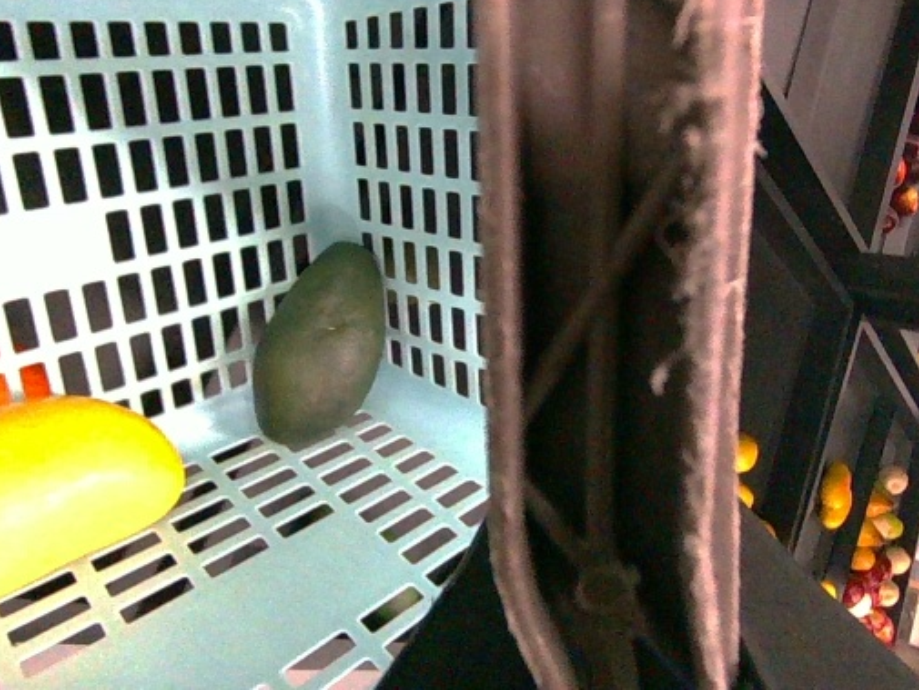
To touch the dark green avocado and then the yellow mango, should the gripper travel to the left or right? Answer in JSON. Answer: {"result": "left"}
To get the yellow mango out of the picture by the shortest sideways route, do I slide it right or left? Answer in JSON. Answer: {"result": "left"}
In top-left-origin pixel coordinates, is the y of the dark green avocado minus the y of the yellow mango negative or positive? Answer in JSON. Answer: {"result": "negative"}
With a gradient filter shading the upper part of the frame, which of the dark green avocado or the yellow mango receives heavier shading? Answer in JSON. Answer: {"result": "the dark green avocado"}
